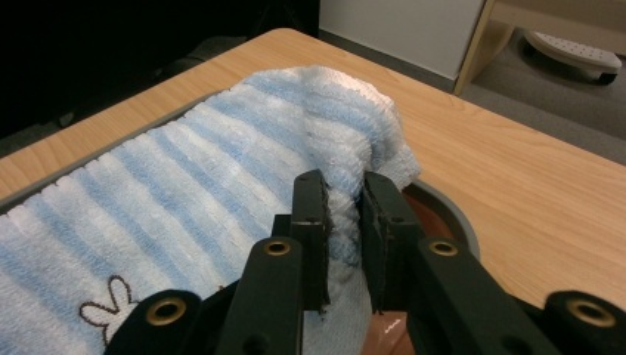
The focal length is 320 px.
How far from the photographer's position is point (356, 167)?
0.336ft

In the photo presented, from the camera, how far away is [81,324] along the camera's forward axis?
101mm

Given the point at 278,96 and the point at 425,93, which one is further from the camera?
the point at 425,93

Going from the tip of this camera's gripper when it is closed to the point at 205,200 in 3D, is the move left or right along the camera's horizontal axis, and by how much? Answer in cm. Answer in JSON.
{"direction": "left", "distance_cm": 5.3}

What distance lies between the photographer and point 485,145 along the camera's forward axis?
0.311 m

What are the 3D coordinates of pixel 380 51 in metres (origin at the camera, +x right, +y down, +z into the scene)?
(0.301, -0.559, 1.421)

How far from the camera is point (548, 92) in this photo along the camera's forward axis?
1336 millimetres

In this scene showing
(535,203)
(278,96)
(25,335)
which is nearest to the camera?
(25,335)

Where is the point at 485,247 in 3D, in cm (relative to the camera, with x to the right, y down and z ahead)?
(12.9, 5.3, 23.8)

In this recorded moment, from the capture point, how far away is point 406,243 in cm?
7.4

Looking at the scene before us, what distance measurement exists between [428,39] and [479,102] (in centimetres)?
33.0

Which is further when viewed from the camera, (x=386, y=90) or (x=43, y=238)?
(x=386, y=90)

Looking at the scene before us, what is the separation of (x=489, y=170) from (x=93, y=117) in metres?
0.407

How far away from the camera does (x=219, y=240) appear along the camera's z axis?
119 mm

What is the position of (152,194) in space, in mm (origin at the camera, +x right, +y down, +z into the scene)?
(-68, 7, 136)

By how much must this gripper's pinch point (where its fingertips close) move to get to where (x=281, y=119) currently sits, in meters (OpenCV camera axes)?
(-0.024, -0.035, 0.045)

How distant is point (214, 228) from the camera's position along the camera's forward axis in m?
0.123

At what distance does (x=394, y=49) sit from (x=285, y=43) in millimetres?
1067

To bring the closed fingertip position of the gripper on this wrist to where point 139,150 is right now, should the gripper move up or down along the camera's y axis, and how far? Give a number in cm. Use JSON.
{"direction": "up", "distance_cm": 1.9}

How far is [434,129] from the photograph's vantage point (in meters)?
0.327

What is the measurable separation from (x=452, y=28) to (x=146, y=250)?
1.335m

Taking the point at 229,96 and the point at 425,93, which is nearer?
the point at 229,96

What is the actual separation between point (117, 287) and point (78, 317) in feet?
0.042

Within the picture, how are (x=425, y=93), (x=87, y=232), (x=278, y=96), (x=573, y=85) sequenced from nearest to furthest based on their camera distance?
1. (x=87, y=232)
2. (x=278, y=96)
3. (x=425, y=93)
4. (x=573, y=85)

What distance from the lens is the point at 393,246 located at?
7.4 cm

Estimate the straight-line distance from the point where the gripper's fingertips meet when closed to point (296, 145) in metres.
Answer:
0.036

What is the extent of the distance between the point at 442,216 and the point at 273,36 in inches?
15.67
